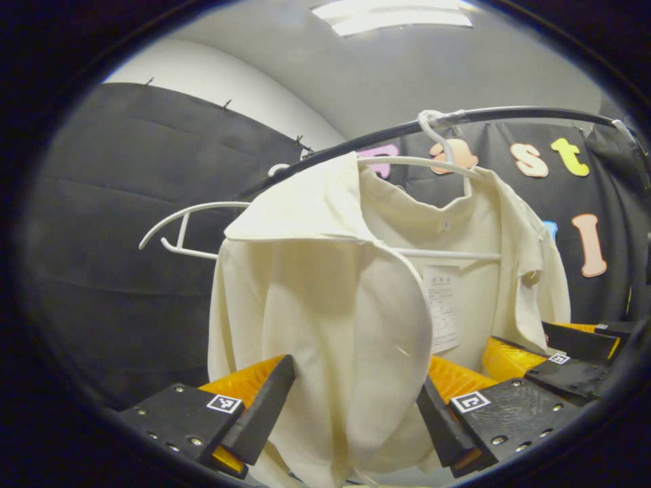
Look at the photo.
Prompt: Does the camera see the spot at <239, 274> from a shorter distance than the spot at <464, 262>?
Response: Yes

Prompt: Is the spot at <462, 245> at less than 9 cm from the camera?
Response: No

Prompt: Estimate how far from the lens the spot at <397, 264> is.
Response: Around 11.2 cm

Prompt: depth check: the spot at <243, 266> vs the spot at <241, 378>, which is farther
Response: The spot at <243, 266>

